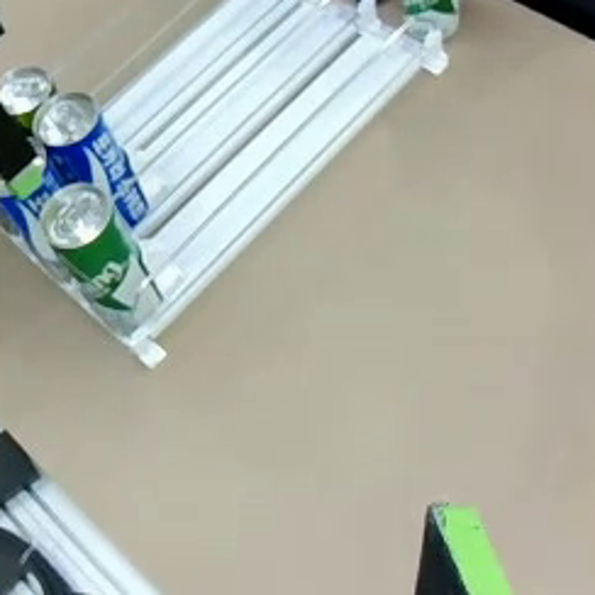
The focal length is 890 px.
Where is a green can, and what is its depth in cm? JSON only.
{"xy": [86, 235], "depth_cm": 59.2}
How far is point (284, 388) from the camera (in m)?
0.65
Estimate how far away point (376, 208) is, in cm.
71.1
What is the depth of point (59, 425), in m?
0.68
